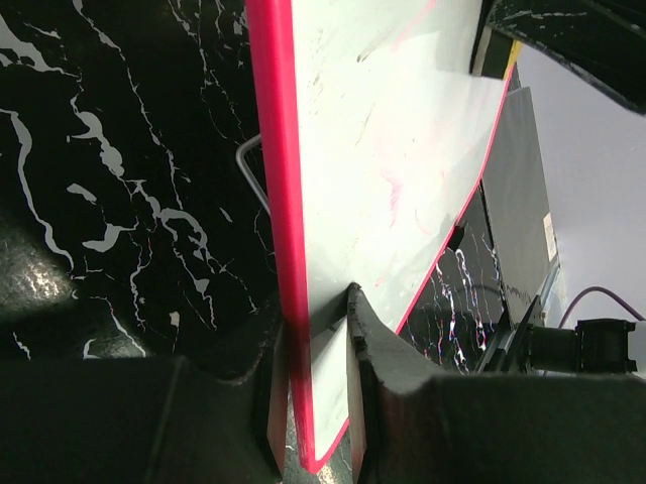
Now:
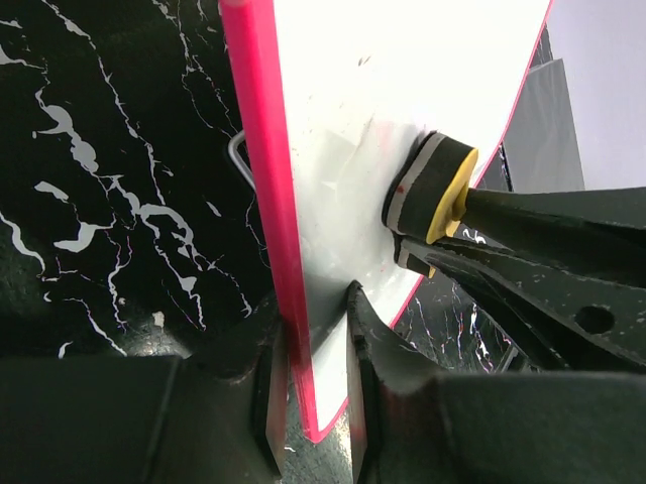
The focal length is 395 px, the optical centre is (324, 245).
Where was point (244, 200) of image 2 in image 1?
[253, 207]
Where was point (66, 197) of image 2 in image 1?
[94, 199]
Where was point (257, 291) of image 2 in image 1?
[263, 294]
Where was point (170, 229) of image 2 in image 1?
[186, 233]
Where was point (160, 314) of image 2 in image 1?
[176, 314]
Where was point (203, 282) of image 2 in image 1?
[215, 285]
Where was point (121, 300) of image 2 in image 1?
[141, 300]
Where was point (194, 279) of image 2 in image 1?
[207, 281]
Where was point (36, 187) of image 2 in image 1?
[68, 188]
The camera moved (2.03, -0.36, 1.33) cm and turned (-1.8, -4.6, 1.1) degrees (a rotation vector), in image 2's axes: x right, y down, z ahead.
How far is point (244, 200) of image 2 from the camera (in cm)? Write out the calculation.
In image 1: (253, 207)
Lens distortion: small
Without the rotation = (253, 207) rotated by (1.8, 4.6, -1.1) degrees = (284, 196)
Disparity in x = 284 - 244 = 40 px
Pixels from centre = 284 - 324 = -40 px
Depth = (focal length · move right - pixels from centre · move ahead) / disparity = (395 · 2.03 - (-40) · 1.33) / 40 = (801.85 - (-53.2)) / 40 = 855.05 / 40 = 21.4 cm
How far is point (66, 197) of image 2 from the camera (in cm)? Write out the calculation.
In image 1: (94, 199)
Lens distortion: small
Without the rotation = (94, 199) rotated by (1.8, 4.6, -1.1) degrees = (133, 193)
Disparity in x = 133 - 66 = 67 px
Pixels from centre = 133 - 324 = -191 px
Depth = (focal length · move right - pixels from centre · move ahead) / disparity = (395 · 2.03 - (-191) · 1.33) / 67 = (801.85 - (-254.03)) / 67 = 1055.88 / 67 = 15.8 cm
